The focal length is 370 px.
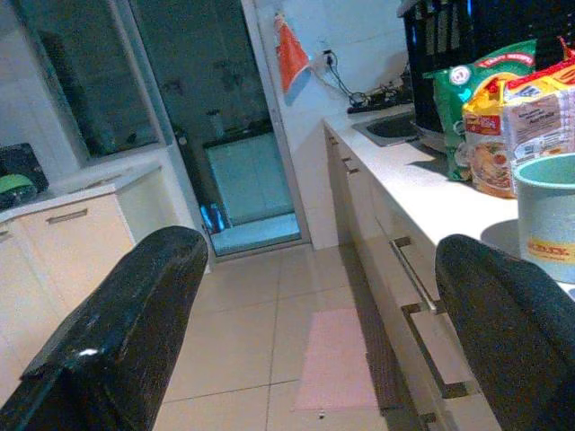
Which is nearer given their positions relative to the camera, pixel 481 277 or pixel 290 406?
pixel 481 277

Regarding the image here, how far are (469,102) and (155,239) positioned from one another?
18.37 inches

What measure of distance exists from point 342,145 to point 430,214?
66.1cm

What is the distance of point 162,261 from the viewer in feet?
0.25

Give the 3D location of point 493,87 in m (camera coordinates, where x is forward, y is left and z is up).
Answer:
(0.431, -0.239, 0.152)

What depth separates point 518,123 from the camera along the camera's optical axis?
0.39 m

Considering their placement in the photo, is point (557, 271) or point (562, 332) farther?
point (557, 271)

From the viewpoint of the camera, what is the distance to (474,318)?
82 millimetres

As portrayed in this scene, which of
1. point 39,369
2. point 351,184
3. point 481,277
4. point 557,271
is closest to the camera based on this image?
point 39,369

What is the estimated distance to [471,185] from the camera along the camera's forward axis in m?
0.50

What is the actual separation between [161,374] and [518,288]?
0.07 m

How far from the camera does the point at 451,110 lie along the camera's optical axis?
1.602 feet

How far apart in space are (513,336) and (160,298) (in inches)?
2.66

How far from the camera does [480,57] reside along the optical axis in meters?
0.53

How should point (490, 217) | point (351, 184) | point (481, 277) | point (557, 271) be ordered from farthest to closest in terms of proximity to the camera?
point (351, 184) > point (490, 217) > point (557, 271) > point (481, 277)

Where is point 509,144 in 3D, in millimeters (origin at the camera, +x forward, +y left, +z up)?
(402, -240, 79)

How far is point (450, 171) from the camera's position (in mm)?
536

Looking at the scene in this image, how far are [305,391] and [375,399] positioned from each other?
0.715ft

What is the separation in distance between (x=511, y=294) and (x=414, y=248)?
42.8cm

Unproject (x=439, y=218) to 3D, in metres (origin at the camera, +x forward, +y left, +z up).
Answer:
(0.431, -0.174, -0.003)

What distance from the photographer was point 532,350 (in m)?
0.06

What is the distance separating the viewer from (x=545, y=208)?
0.867ft

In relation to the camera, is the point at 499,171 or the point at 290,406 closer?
the point at 499,171
